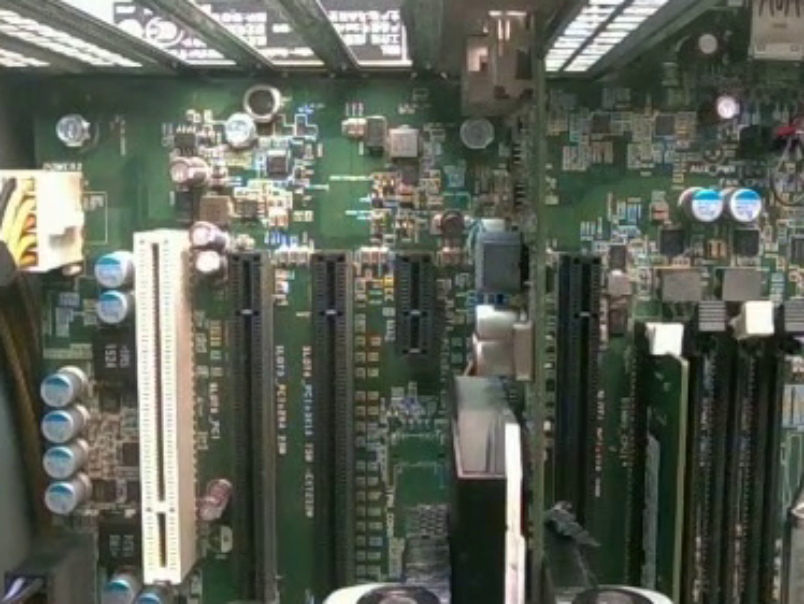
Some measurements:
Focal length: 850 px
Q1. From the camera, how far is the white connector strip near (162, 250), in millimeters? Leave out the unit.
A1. 200

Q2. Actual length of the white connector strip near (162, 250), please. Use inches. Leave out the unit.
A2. 3.4

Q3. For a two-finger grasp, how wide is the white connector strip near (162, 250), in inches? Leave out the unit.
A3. 0.5

